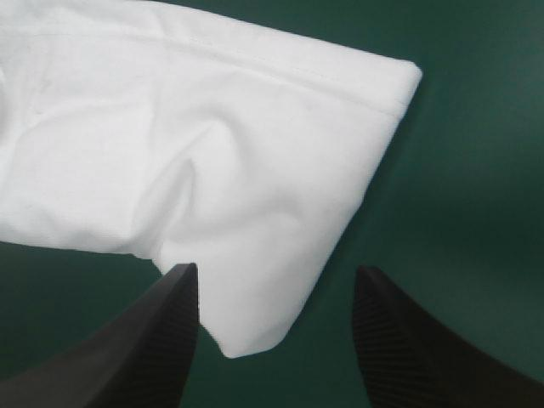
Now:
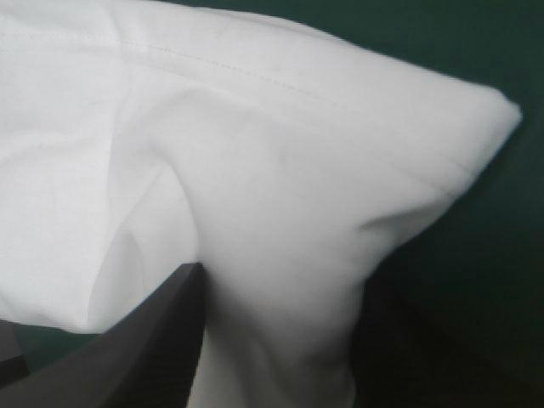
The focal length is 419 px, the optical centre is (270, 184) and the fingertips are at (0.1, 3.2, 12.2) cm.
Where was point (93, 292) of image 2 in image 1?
[136, 212]
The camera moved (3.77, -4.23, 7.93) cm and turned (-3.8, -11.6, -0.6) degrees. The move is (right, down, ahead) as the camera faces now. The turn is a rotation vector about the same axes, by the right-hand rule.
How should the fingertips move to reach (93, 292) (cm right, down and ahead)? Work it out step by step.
Same point in image 1: (136, 212)
Lens distortion: small
Corrected for the turn = (136, 212) rotated by (3.8, 11.6, 0.6) degrees = (225, 183)
Shift in x = 225 - 93 = 132 px
Pixels from centre = 225 - 270 = -45 px
Depth = (focal length × move right - pixels from centre × move ahead) / shift = (419 × 3.77 - (-45) × 7.93) / 132 = (1579.63 - (-356.85)) / 132 = 1936.48 / 132 = 14.7 cm
Right of the camera = (x - centre x) × depth / focal length = (93 - 270) × 14.7 / 419 = -6.2 cm
Down from the camera = (y - centre y) × depth / focal length = (292 - 184) × 14.7 / 419 = 3.8 cm
Offset = (right, down, depth) - fingertips = (-6.2, 3.8, 14.7) - (0.1, 3.2, 12.2) = (-6.3, 0.6, 2.5) cm
If I closed now, would that point be between the fingertips? no
